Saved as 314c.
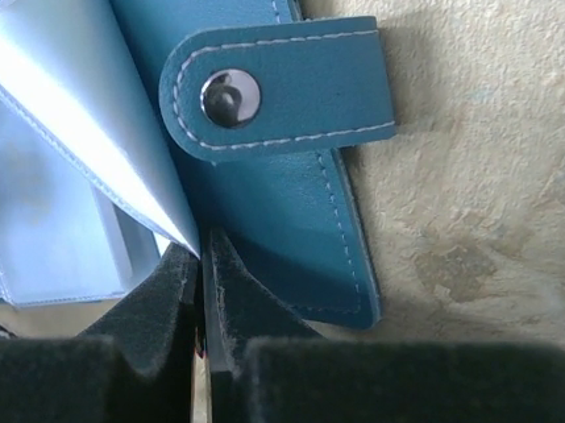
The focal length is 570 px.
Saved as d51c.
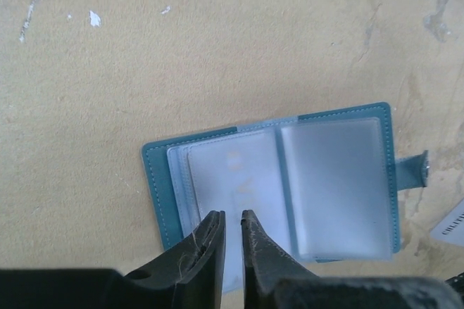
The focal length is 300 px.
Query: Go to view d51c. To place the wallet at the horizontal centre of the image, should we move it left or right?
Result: left
